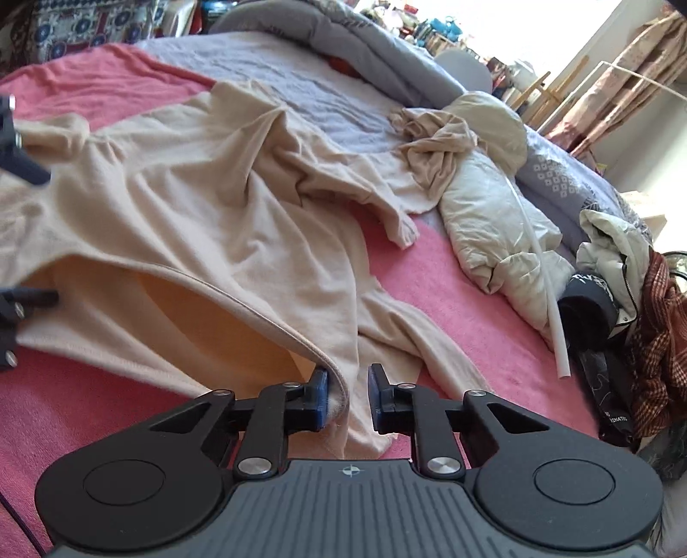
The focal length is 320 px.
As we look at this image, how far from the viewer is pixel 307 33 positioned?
68.3 cm

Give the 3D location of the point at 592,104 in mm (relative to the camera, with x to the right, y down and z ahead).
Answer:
(1488, -1201, 1271)

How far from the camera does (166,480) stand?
0.04 meters

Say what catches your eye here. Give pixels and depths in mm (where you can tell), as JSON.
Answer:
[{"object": "crumpled beige garment", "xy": [434, 146]}, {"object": "white tube", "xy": [557, 330]}, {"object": "cream puffy jacket", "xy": [494, 215]}, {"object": "grey duvet", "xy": [365, 56], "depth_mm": 713}]

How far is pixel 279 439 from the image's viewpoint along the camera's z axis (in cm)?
6.3

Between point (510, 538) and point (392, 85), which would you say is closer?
point (510, 538)

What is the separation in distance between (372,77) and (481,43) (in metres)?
2.16

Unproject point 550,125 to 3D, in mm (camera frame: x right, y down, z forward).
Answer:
(1331, -1161, 1607)

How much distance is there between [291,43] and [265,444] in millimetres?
1022

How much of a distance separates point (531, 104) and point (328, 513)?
246.0 centimetres

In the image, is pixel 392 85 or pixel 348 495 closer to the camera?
pixel 348 495

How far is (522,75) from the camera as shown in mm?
1647

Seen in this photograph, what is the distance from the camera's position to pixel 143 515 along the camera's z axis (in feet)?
0.12

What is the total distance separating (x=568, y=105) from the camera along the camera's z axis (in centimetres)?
147.6

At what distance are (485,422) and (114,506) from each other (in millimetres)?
80

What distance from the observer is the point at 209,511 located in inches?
1.58

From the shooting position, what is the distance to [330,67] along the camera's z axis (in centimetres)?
73.1

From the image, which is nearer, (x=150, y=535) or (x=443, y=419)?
(x=150, y=535)
